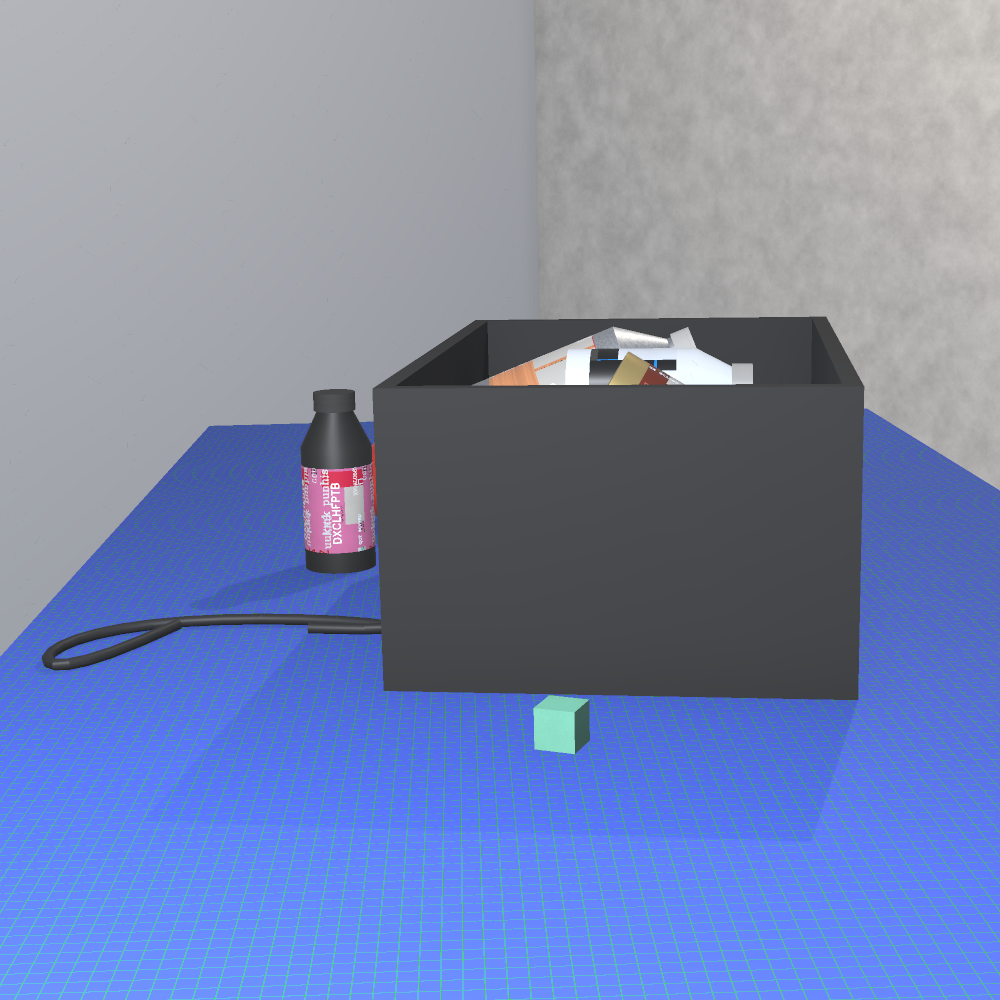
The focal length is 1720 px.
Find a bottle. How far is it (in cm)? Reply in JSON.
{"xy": [337, 487], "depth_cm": 121.9}
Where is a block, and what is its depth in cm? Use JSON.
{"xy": [561, 724], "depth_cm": 85.1}
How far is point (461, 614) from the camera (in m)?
0.944
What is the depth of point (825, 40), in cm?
365.8
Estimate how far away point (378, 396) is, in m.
0.926
